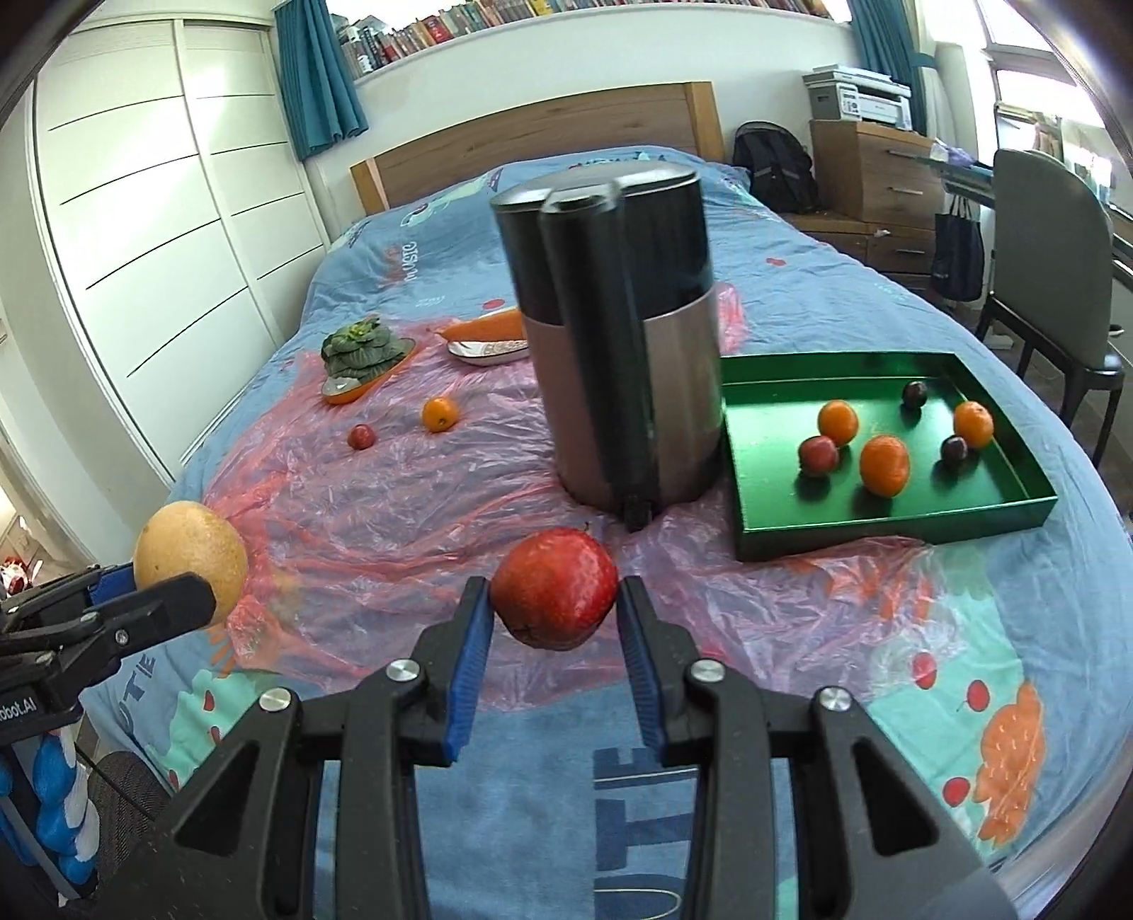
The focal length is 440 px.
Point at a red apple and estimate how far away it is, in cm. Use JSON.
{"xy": [552, 589], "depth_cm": 10.5}
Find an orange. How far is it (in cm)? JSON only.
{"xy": [883, 464], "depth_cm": 24.7}
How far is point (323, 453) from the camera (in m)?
0.493
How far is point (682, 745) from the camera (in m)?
0.064
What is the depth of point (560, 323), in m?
0.242
